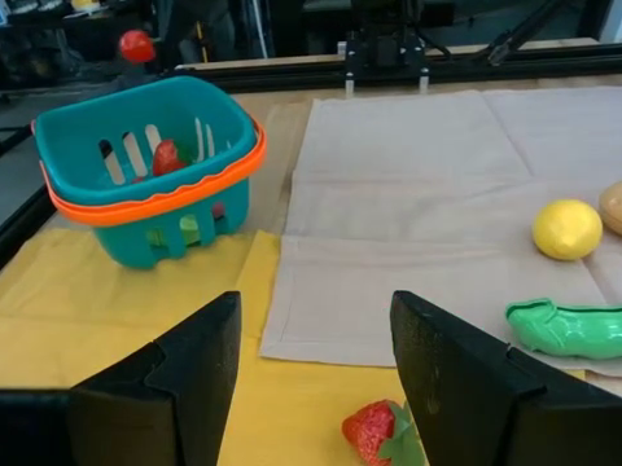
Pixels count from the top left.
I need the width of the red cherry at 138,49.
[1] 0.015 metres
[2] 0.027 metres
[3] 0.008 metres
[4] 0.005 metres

[2] 0.027 metres

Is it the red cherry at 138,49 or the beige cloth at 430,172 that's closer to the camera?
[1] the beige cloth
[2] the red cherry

[2] the red cherry

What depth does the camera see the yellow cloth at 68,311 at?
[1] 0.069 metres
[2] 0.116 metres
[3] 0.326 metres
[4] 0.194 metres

[3] 0.326 metres

